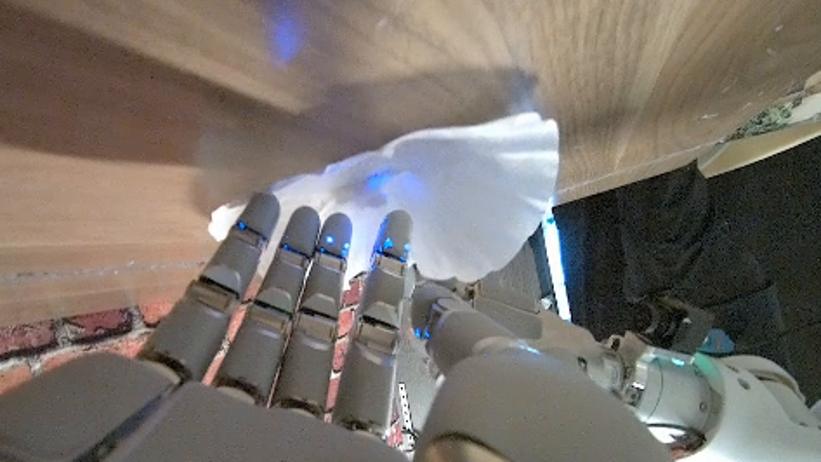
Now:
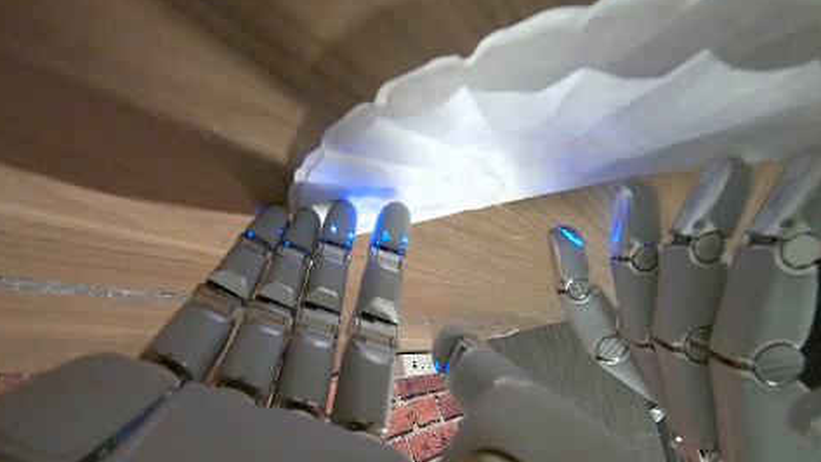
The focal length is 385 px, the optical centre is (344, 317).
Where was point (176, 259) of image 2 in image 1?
[15, 251]
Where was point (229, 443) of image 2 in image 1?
on the gripper
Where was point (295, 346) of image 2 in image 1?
on the gripper
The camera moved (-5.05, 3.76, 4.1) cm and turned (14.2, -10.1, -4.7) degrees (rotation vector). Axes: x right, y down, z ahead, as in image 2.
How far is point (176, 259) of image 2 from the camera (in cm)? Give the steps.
In image 1: (15, 251)
Lens distortion: small
Corrected for the turn = (15, 251) rotated by (-14.2, 10.1, 4.7) degrees = (124, 329)
Shift in y = 329 - 259 = 70 px
Pixels from centre = 329 - 317 = 12 px
Depth = (focal length * move down - pixels from centre * move ahead) / shift = (385 * 3.76 - 12 * 4.1) / 70 = (1447.6 - 49.2) / 70 = 1398.4 / 70 = 20.0 cm
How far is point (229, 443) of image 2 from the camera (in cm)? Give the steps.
In image 1: it moves with the camera, so can't triangulate
Estimated depth ≈ 6.2 cm
